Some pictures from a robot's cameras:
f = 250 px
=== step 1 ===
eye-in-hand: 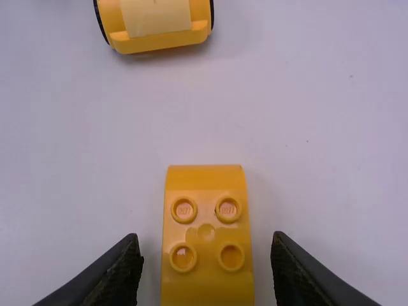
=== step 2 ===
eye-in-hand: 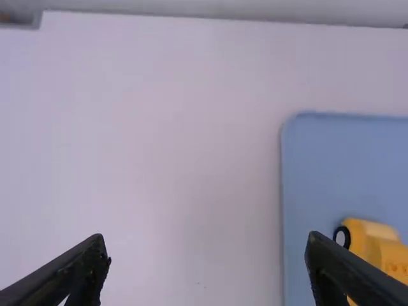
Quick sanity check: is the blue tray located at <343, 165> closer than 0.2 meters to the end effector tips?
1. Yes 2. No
2.
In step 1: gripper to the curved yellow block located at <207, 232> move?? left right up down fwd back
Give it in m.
0.000 meters right, then 0.012 meters up, then 0.005 meters back
